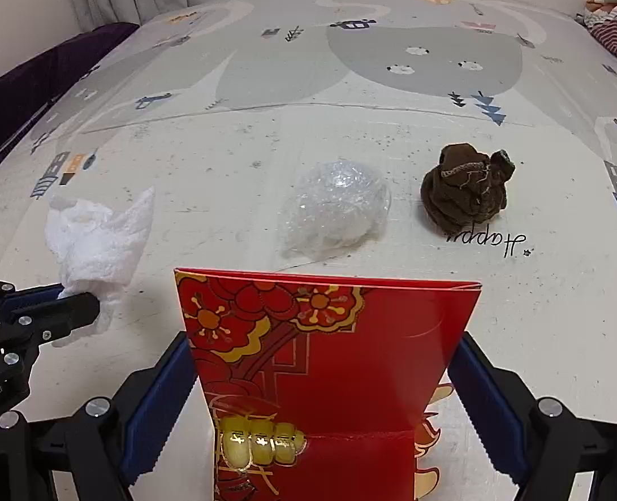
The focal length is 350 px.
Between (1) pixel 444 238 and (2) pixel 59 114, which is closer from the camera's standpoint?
(1) pixel 444 238

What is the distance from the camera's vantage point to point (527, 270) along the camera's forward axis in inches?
10.45

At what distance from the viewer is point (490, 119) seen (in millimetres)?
371

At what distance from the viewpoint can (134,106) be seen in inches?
20.41

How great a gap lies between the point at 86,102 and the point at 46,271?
0.488 metres

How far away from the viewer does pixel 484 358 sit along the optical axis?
9.2cm

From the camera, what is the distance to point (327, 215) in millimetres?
303

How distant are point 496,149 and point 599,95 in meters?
0.371

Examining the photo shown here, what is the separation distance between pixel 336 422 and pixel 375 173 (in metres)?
0.206

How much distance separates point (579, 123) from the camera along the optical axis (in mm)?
361

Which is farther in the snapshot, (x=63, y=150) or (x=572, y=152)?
(x=63, y=150)

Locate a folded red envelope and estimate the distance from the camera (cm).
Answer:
(324, 389), 11.6 cm

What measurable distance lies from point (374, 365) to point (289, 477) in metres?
0.064

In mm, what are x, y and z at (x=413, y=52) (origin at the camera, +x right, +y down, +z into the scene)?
(183, -351, 525)

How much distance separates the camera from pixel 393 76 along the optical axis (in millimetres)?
465

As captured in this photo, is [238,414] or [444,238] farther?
[444,238]

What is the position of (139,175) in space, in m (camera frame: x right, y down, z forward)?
(-0.215, -0.094, 0.399)

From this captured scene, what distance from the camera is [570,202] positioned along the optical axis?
0.292 m

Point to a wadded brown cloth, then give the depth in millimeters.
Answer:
(469, 191), 257 millimeters
